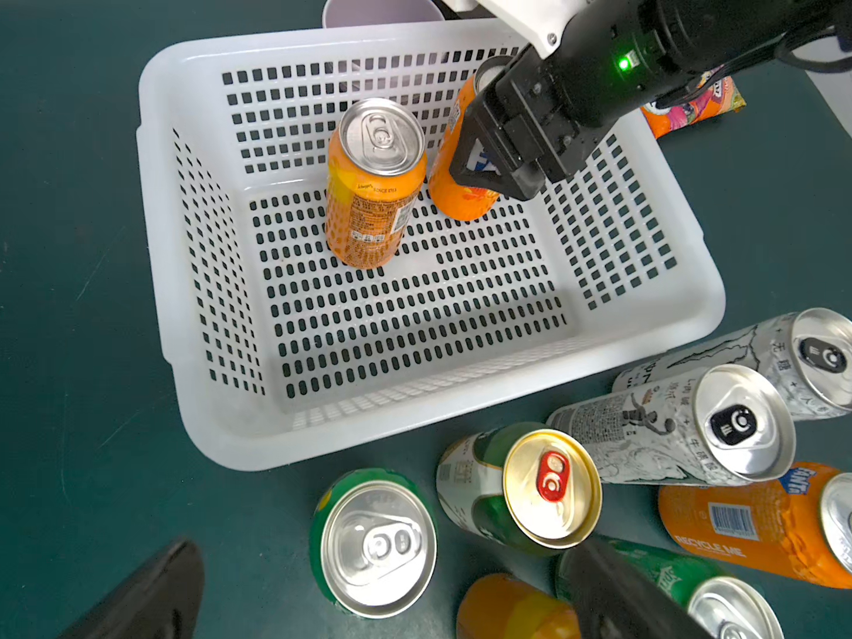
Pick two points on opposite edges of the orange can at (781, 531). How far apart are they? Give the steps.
Real size ≈ 6.5 cm
Endpoints: (772, 572), (798, 463)
Apparent size = √((798 − 772)² + (572 − 463)²) = 112 px
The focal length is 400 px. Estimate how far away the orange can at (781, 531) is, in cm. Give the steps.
Distance from the camera = focal length × real size / apparent size = 400 × 6.5 / 112 = 23.2 cm
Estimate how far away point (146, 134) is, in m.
0.237
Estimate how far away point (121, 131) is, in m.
0.353
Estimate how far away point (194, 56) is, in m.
0.260
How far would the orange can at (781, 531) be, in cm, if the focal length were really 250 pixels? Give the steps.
Distance from the camera = focal length × real size / apparent size = 250 × 6.5 / 112 = 14.5 cm
